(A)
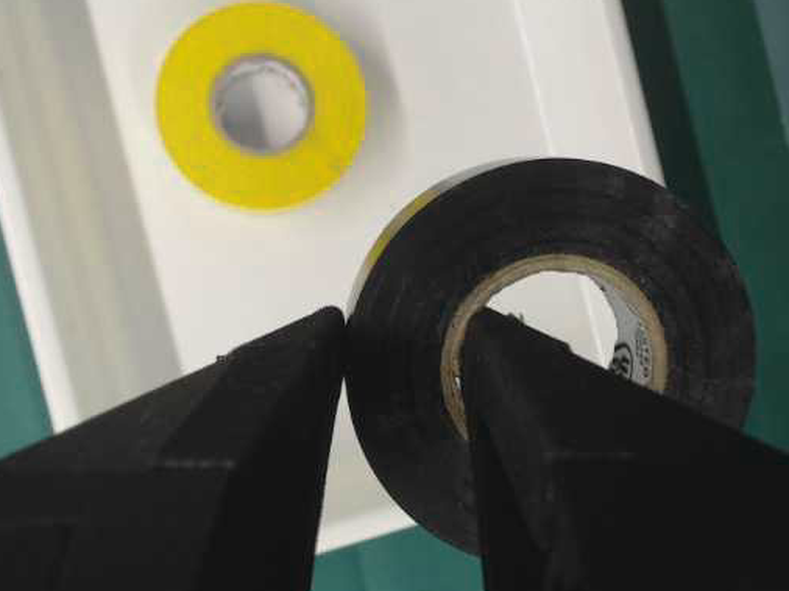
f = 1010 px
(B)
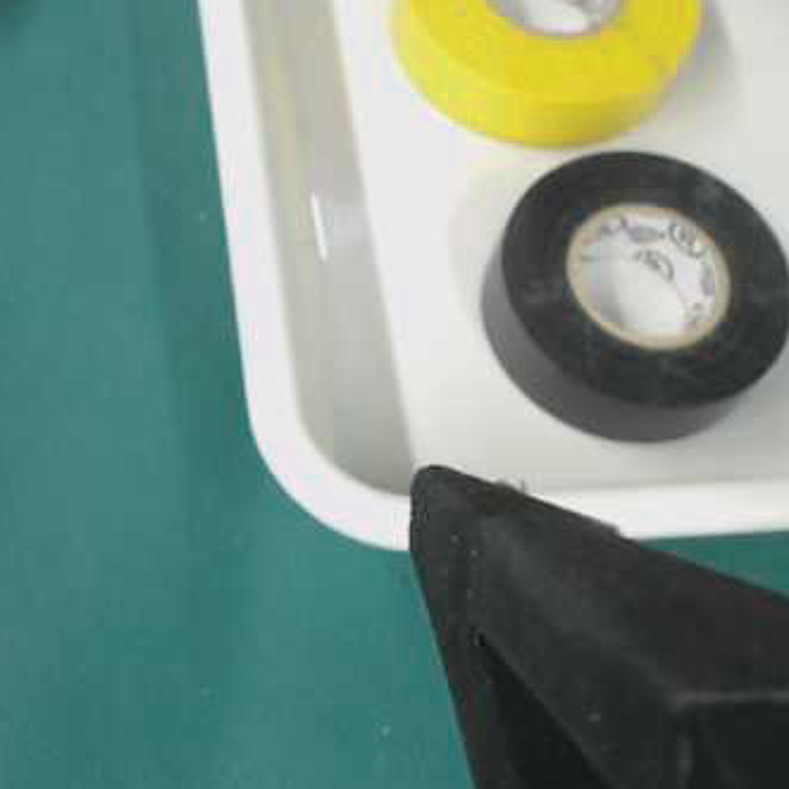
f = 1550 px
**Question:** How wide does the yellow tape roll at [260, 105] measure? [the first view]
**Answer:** approximately 73 millimeters

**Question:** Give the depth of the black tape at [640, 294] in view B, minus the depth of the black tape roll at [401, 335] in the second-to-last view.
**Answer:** 208 millimeters

